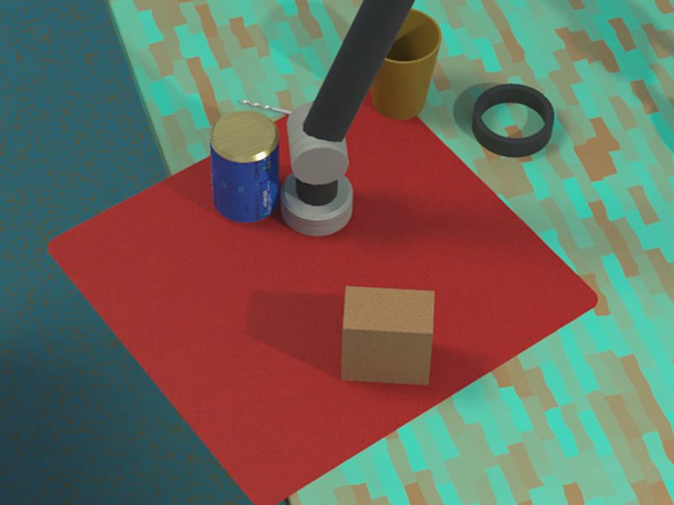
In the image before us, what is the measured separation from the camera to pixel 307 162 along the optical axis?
206.6 cm

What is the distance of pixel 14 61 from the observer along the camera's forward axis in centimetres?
335.2

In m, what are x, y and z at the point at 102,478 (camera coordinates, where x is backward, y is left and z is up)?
(-2.845, 0.338, -0.326)

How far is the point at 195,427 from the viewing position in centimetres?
200.2

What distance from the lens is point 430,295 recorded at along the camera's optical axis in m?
1.996

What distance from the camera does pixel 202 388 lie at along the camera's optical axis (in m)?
2.032

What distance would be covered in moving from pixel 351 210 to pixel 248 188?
0.410ft

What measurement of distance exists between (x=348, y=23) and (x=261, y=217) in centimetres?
32.2

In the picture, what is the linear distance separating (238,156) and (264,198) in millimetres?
77

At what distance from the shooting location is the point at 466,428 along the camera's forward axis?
2007mm

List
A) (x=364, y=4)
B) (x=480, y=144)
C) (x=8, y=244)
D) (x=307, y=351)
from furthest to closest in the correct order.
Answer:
(x=8, y=244) > (x=480, y=144) > (x=307, y=351) > (x=364, y=4)

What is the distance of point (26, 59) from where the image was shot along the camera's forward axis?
3.356m

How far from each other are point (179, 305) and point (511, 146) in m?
0.423

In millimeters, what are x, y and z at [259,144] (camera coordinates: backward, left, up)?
(-2094, 82, 115)

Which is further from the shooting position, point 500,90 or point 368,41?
point 500,90

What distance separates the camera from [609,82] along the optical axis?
2.309 meters

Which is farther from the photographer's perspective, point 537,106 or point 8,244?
point 8,244

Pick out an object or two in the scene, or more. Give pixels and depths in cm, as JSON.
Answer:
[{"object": "can", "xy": [245, 166], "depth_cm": 208.8}]
